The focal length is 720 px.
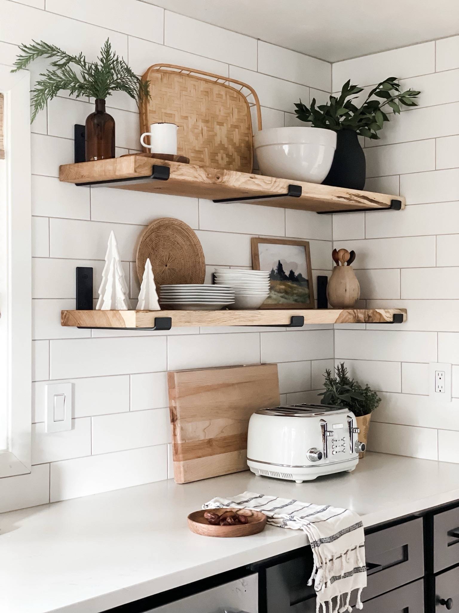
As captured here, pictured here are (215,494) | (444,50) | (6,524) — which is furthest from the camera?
(444,50)

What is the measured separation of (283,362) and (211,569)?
3.68 ft

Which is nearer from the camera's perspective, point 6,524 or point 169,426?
point 6,524

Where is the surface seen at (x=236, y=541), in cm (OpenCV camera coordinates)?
(2, 51, 154)

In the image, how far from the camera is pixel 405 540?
187cm

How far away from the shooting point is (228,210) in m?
2.27

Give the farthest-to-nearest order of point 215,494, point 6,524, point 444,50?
point 444,50 → point 215,494 → point 6,524

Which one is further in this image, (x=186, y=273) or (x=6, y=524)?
(x=186, y=273)

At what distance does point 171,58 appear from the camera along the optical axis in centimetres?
210

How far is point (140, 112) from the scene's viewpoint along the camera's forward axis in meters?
2.03

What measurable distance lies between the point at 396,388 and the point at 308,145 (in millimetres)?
903

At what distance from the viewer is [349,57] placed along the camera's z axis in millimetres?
2568

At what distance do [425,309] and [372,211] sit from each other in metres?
0.39

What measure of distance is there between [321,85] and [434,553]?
1.62m

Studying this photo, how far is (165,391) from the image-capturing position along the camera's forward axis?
2.11m

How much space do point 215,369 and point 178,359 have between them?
0.13 meters

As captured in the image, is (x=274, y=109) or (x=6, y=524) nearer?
(x=6, y=524)

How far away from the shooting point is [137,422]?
2037 millimetres

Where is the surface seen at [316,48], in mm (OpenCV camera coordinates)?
(300, -887, 2463)

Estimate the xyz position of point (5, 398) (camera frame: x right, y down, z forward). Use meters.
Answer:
(-0.55, 0.23, 1.77)

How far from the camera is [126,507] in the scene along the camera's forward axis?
71.4 inches

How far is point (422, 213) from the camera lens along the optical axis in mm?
2396

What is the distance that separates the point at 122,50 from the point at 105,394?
952mm
